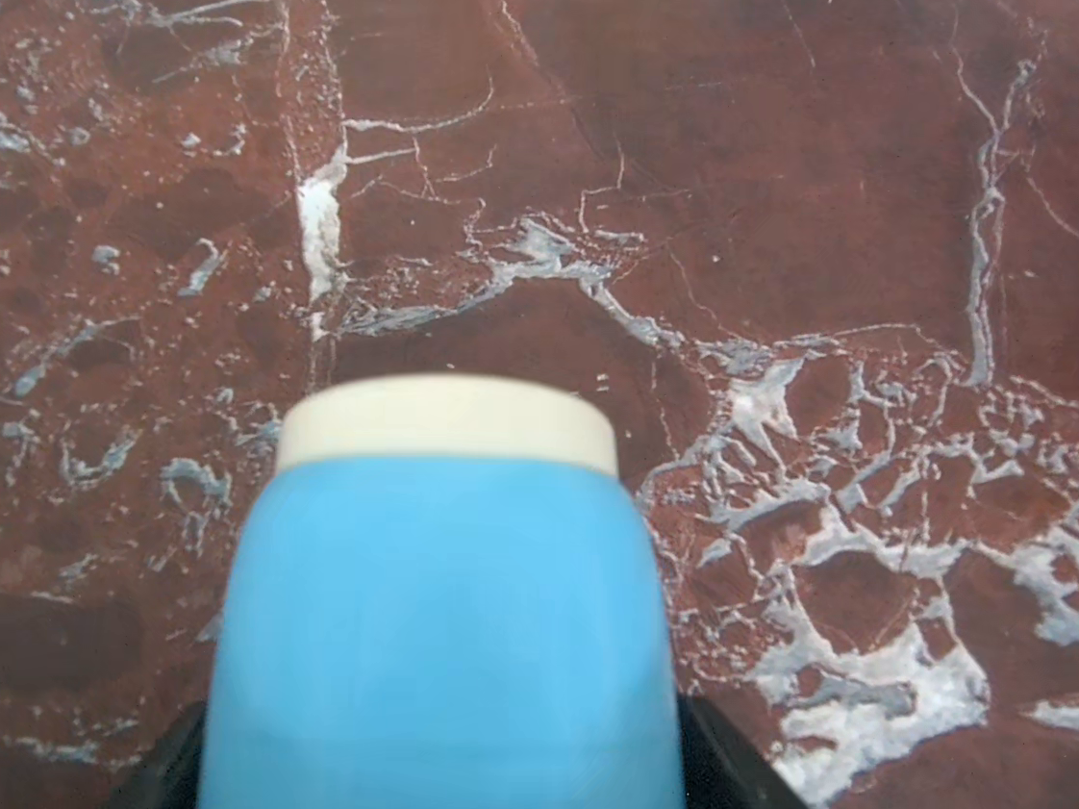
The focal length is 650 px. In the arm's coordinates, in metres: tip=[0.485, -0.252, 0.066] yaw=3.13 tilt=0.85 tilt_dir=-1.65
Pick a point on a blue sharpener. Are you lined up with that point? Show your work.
Blue sharpener: pixel (438, 662)
Going straight down, the gripper lands at: (446, 722)
Gap right in the image ≈ -0.003 m
Gap up in the image ≈ 0.010 m
Image right, in the arm's axes = (cos(yaw), sin(yaw)) = (cos(3.13), sin(3.13)) = (-1.000, 0.012)
Image up, in the arm's axes = (-sin(yaw), cos(yaw)) = (-0.012, -1.000)
Move = gap right * image right + gap up * image up = -0.003 * (-1.000, 0.012) + 0.010 * (-0.012, -1.000) = (0.003, -0.010) m
Goal = tip + move = (0.485, -0.252) + (0.003, -0.010) = (0.488, -0.262) m
Distance to move = sqrt(0.003^2 + (-0.010)^2) = 0.010 m
Lined up (within 0.02 m)? 0.010 < 0.02, so yes
